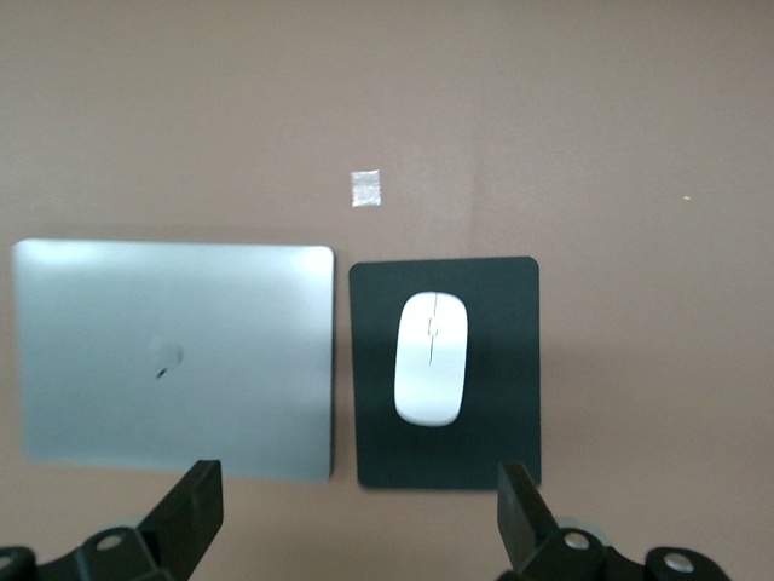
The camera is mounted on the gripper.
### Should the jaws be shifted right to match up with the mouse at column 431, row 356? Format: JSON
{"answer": true}

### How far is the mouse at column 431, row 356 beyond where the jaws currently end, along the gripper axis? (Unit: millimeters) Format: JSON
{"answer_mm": 239}

